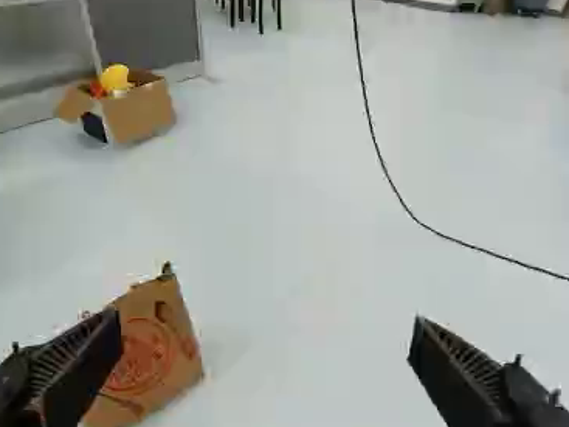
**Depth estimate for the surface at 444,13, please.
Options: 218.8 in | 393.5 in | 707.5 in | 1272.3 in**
218.8 in

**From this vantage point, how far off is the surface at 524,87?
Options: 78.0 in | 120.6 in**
120.6 in

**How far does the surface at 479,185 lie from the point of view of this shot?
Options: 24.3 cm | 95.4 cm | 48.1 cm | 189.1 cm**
189.1 cm

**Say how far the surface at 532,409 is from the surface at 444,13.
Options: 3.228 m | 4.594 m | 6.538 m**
6.538 m

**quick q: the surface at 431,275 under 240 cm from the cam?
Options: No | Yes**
Yes

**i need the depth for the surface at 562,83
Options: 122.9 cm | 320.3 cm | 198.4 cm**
320.3 cm

